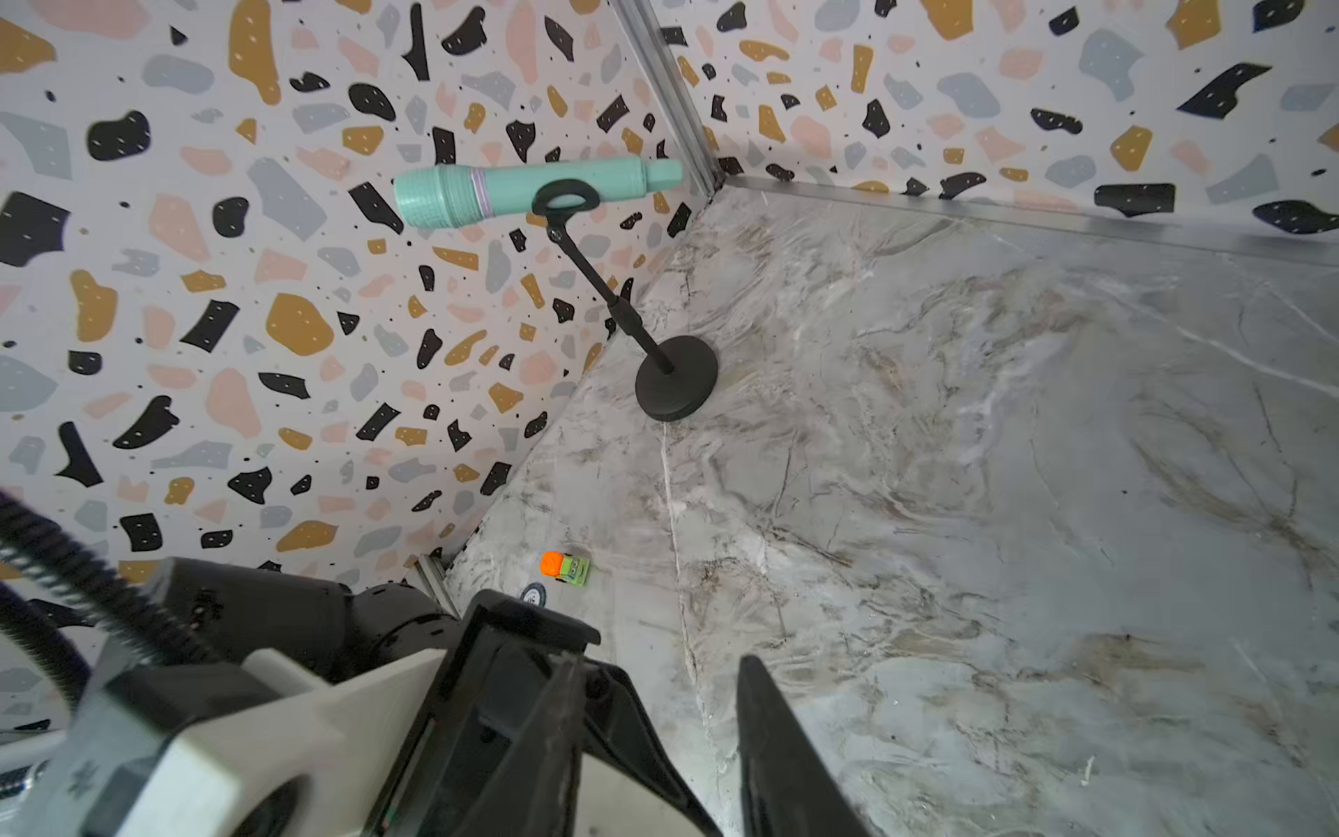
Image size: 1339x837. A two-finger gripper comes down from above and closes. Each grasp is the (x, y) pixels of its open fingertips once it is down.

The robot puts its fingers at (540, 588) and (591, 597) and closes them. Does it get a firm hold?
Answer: No

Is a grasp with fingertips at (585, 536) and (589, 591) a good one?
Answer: No

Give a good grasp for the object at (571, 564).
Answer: [[566, 594], [573, 548]]

